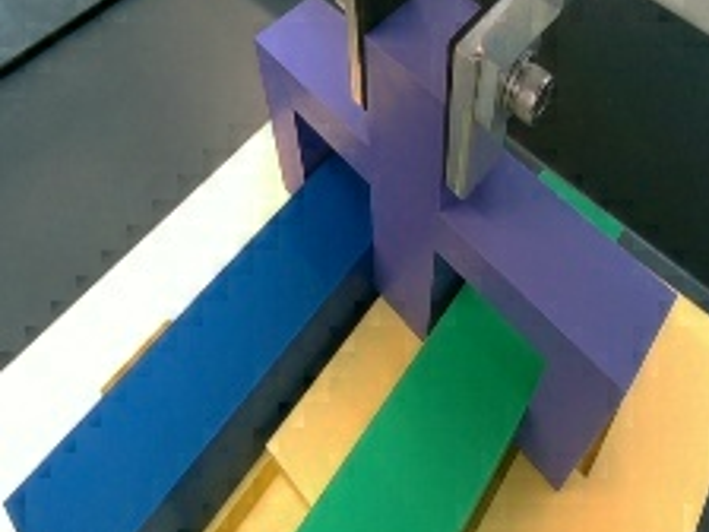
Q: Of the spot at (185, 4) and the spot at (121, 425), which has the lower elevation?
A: spot at (185, 4)
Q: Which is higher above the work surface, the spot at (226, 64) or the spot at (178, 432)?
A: spot at (178, 432)
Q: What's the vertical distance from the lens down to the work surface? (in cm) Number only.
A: 23.6
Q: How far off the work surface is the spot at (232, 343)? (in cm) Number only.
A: 8.1
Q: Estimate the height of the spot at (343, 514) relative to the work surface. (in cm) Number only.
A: 8.1
